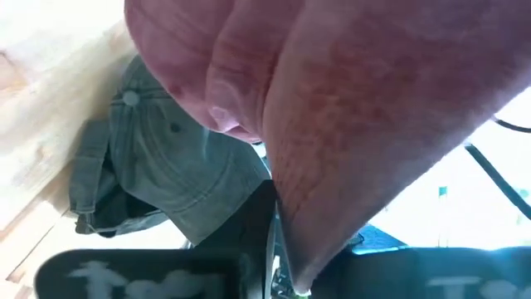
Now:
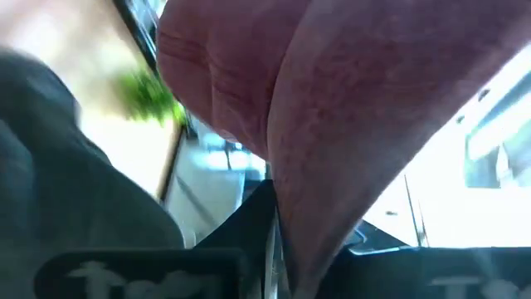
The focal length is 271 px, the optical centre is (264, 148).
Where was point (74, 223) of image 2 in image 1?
[220, 160]
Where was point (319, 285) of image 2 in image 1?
on the gripper
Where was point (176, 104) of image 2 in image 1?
hidden
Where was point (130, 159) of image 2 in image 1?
hidden
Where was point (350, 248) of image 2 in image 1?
on the gripper
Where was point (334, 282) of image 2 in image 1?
on the gripper
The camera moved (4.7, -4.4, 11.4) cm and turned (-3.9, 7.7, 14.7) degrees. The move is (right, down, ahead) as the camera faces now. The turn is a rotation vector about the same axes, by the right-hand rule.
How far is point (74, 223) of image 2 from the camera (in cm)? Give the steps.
In image 1: (220, 160)
Lens distortion: small
With the camera's turn undone = (220, 160) rotated by (3.9, -7.7, -14.7) degrees = (184, 158)
Shift in x = 184 - 74 = 110 px
Pixels from centre = 184 - 264 = -80 px
Depth = (focal length * move right - pixels from centre * move ahead) / shift = (271 * 4.7 - (-80) * 11.4) / 110 = (1273.7 - (-912)) / 110 = 2185.7 / 110 = 19.9 cm
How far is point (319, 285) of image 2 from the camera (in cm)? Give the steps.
In image 1: it moves with the camera, so can't triangulate
Depth by eye: about 7.2 cm
